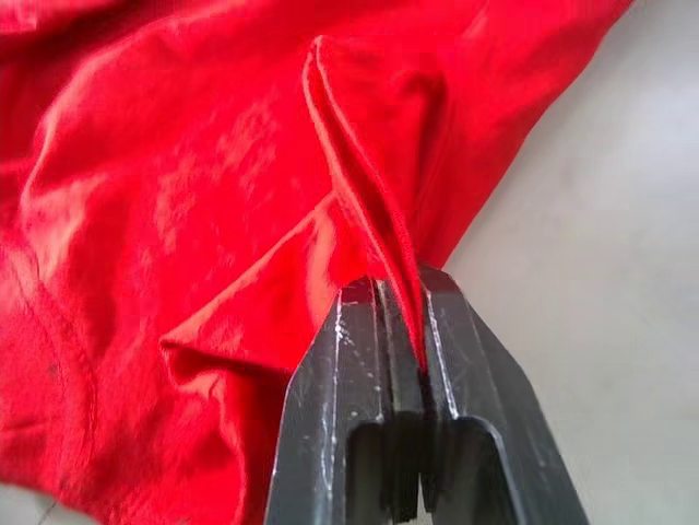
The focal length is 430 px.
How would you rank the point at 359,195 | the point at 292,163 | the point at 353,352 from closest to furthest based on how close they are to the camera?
the point at 353,352 < the point at 359,195 < the point at 292,163

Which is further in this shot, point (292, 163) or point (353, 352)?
point (292, 163)

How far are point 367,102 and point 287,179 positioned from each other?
1.22 inches

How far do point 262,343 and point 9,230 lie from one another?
0.102m

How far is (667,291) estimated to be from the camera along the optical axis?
0.107 meters

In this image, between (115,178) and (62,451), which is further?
(115,178)

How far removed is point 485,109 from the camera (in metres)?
0.117

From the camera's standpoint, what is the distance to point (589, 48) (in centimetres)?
13.2

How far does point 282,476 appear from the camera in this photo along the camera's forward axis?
53 mm

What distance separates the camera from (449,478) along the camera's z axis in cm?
6.0

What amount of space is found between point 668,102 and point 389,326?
4.85 inches

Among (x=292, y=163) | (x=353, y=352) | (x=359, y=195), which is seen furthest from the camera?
(x=292, y=163)

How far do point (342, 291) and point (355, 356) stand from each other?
15 mm

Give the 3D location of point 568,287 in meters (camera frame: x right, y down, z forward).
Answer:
(0.056, 0.007, 0.111)

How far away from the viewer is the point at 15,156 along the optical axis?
14.7cm

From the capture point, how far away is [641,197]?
0.117 meters

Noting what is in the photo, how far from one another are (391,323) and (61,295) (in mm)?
107

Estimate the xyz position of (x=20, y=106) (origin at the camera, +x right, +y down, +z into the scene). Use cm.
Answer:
(-11.9, -5.6, 15.3)

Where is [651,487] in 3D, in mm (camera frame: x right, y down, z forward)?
(64, 48, 91)

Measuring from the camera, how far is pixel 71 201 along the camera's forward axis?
13.4 cm

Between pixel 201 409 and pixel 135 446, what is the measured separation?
0.021 meters

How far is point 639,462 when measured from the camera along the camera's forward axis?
0.094m

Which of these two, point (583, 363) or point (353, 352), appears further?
point (583, 363)
